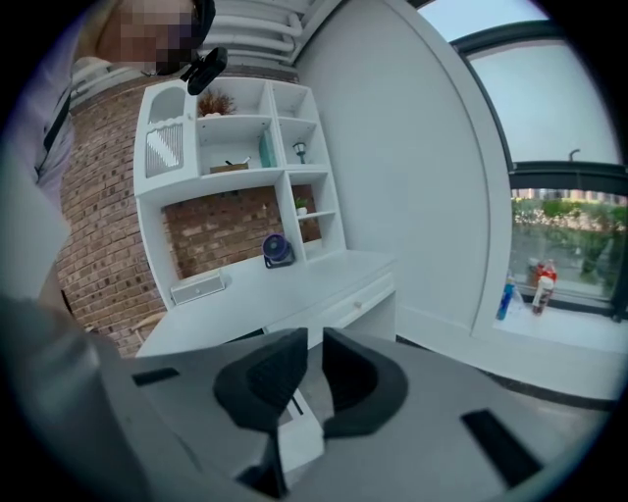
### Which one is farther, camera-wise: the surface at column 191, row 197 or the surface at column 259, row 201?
The surface at column 259, row 201

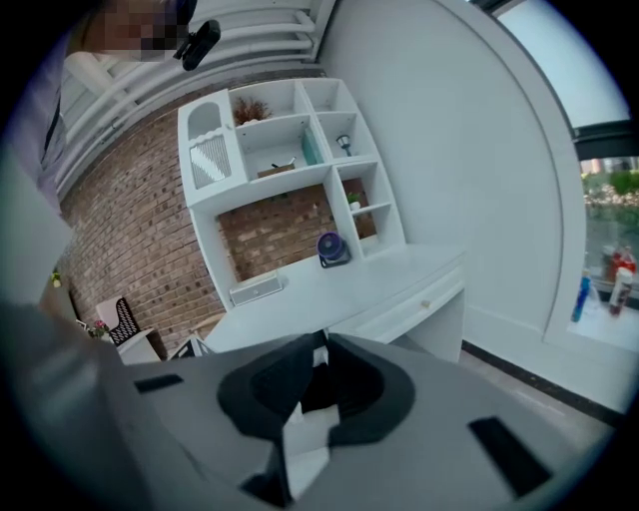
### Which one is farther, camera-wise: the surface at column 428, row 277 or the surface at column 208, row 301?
The surface at column 208, row 301

